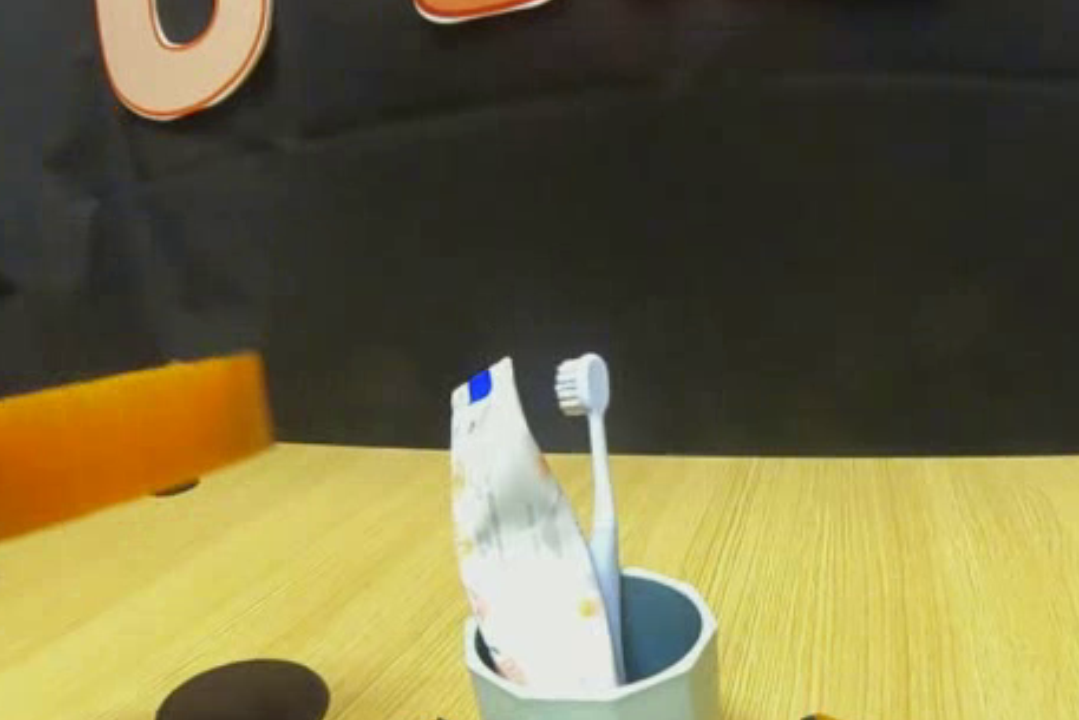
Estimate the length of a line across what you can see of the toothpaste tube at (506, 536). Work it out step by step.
Actual span ~ 3.6 cm
Edges: (457, 549), (574, 520)
Span in the image = sqrt((574 - 457)**2 + (549 - 520)**2) = 121 px
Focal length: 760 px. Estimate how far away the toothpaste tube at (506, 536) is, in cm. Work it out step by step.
Depth = focal length * actual span / span in the image = 760 * 3.6 / 121 = 22.6 cm
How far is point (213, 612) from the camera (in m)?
0.408
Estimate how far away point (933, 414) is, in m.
0.516
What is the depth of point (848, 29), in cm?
39.8
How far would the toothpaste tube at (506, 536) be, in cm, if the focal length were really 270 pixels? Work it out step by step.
Depth = focal length * actual span / span in the image = 270 * 3.6 / 121 = 8.0 cm
